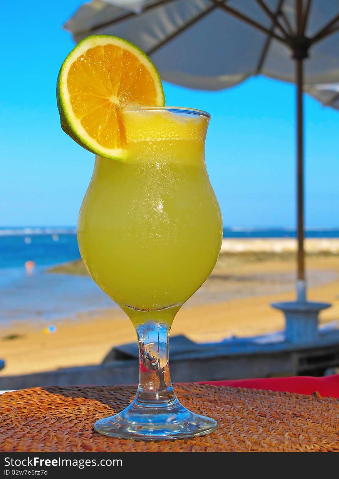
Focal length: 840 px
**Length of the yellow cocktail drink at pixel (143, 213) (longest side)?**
246 mm.

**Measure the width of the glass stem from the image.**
17 mm.

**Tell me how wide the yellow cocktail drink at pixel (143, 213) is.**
85 mm.

